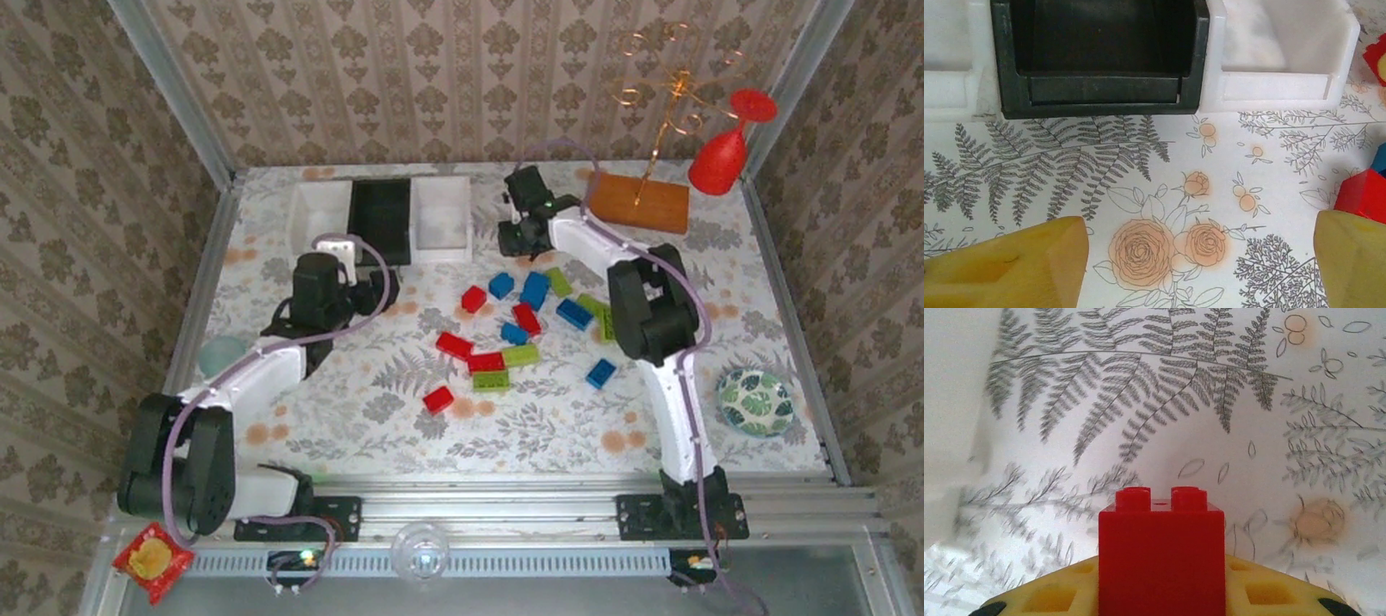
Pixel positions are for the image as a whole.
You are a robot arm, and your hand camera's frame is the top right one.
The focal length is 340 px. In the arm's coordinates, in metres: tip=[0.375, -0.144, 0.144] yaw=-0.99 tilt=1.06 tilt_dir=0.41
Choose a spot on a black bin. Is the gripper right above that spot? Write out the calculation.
Black bin: at (1097, 4)
Where the gripper would land: (1136, 281)
Offset right in the image ≈ -0.055 m
Offset up in the image ≈ 0.207 m
Image right, in the arm's axes = (cos(yaw), sin(yaw)) = (cos(-0.99), sin(-0.99)) = (0.549, -0.836)
Image up, in the arm's axes = (-sin(yaw), cos(yaw)) = (0.836, 0.549)
Move = offset right × image right + offset up × image up = -0.055 × (0.549, -0.836) + 0.207 × (0.836, 0.549) = (0.143, 0.160) m
Goal = tip + move = (0.375, -0.144) + (0.143, 0.160) = (0.518, 0.016) m
Distance to move = √(0.143² + 0.160²) = 0.215 m
Lined up (within 0.02 m)? 0.215 ≥ 0.02, so no
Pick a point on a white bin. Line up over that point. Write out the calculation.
White bin: at (1278, 13)
Where the gripper would land: (1136, 281)
Offset right in the image ≈ 0.119 m
Offset up in the image ≈ 0.246 m
Image right, in the arm's axes = (cos(yaw), sin(yaw)) = (cos(-0.99), sin(-0.99)) = (0.549, -0.836)
Image up, in the arm's axes = (-sin(yaw), cos(yaw)) = (0.836, 0.549)
Move = offset right × image right + offset up × image up = 0.119 × (0.549, -0.836) + 0.246 × (0.836, 0.549) = (0.271, 0.036) m
Goal = tip + move = (0.375, -0.144) + (0.271, 0.036) = (0.646, -0.108) m
Distance to move = √(0.271² + 0.036²) = 0.273 m
Lined up before moving (within 0.02 m)? 0.273 ≥ 0.02, so no
